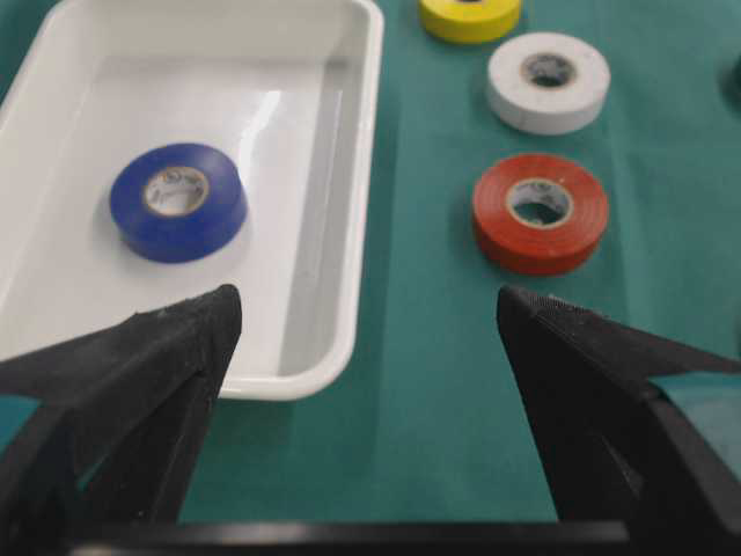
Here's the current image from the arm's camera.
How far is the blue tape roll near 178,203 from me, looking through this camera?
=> 429mm
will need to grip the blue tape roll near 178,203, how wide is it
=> 72mm
